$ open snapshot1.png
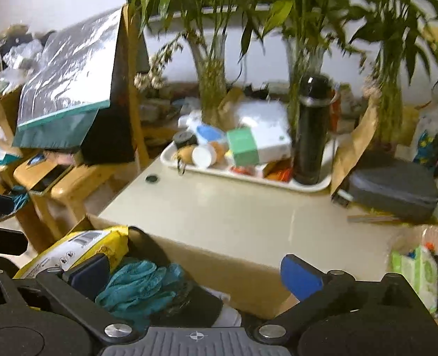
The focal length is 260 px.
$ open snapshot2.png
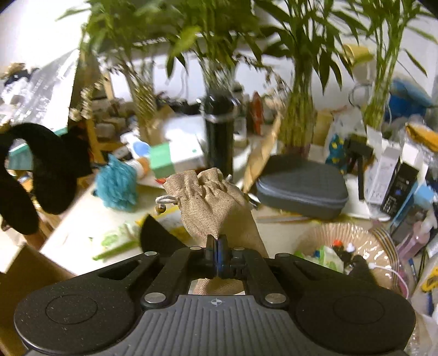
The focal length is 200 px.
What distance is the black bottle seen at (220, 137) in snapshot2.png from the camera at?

Approx. 41.9 centimeters

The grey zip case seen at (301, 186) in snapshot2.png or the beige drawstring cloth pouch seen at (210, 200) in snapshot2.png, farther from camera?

The grey zip case

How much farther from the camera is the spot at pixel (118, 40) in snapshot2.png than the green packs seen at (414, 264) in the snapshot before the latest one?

8.3 centimeters

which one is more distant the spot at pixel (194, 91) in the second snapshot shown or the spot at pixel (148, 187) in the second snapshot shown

The spot at pixel (194, 91) in the second snapshot shown

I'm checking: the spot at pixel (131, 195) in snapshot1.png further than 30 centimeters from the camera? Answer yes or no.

Yes

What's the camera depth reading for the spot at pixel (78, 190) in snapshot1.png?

Approx. 70.2 centimeters

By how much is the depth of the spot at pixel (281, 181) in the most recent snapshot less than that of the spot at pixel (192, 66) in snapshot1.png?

84.5 centimeters

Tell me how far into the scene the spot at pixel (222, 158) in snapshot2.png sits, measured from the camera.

Approx. 45.6 centimeters

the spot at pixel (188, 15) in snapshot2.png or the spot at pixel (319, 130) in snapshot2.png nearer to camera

The spot at pixel (188, 15) in snapshot2.png

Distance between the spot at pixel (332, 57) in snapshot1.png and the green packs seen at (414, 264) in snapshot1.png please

Approx. 89.3 centimeters

